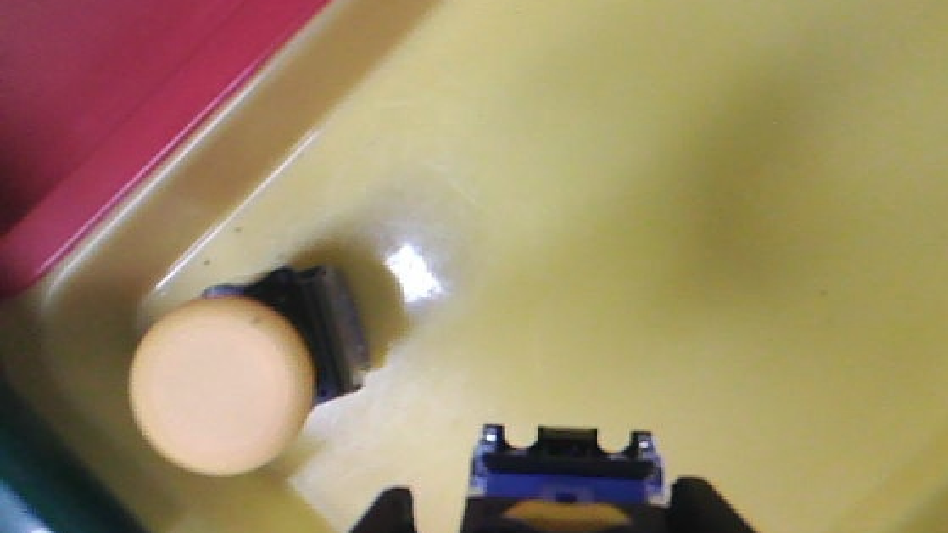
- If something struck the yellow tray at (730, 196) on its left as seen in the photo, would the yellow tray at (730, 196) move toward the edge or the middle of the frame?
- the edge
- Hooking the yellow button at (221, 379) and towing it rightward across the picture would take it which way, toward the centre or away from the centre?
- toward the centre
